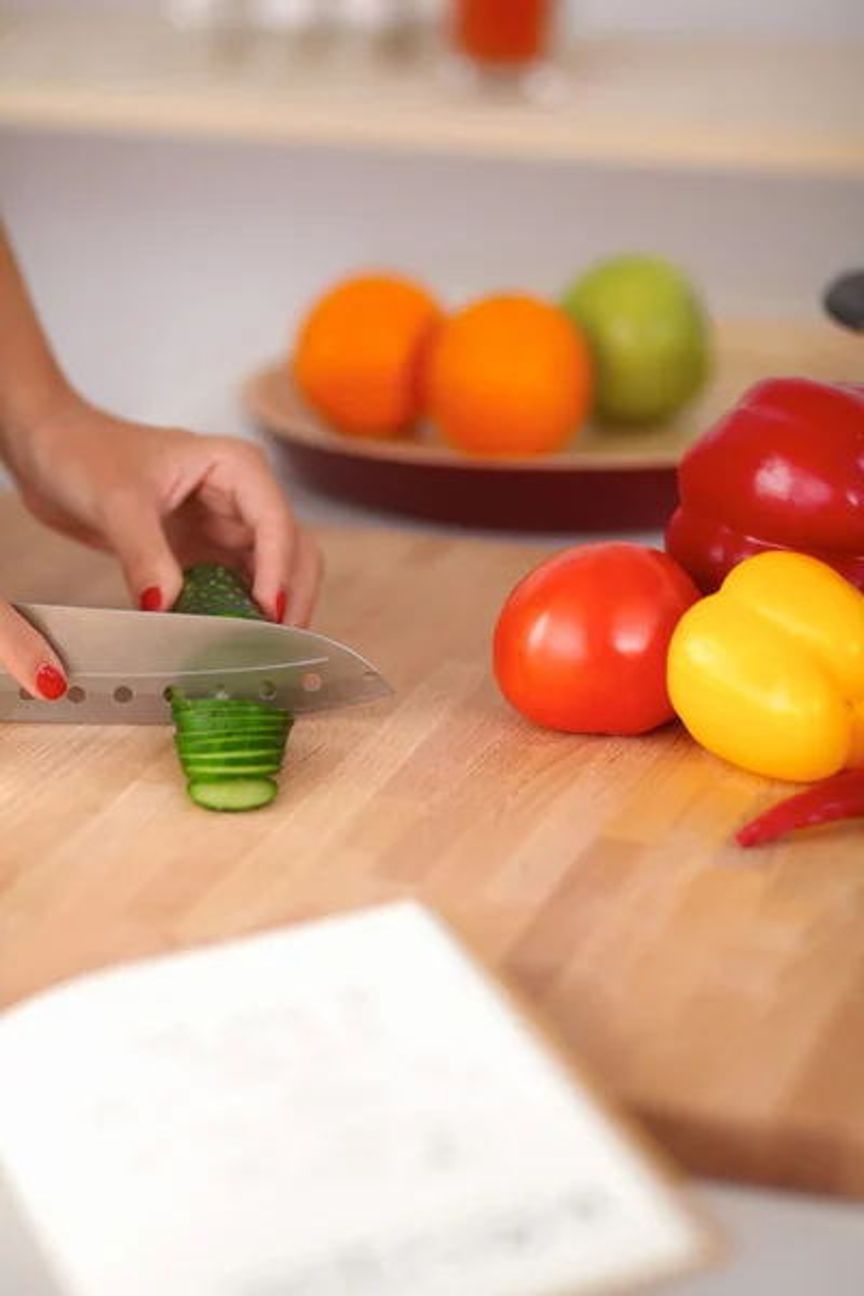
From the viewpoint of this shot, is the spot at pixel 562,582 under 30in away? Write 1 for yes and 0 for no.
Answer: 0
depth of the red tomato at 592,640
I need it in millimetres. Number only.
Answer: 1078
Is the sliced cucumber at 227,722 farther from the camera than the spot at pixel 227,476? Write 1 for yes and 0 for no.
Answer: 0
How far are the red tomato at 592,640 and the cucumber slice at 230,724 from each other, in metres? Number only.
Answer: 0.137
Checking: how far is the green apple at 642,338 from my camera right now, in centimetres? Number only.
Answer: 136.0
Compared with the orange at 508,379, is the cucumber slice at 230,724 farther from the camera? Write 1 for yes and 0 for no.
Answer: 0
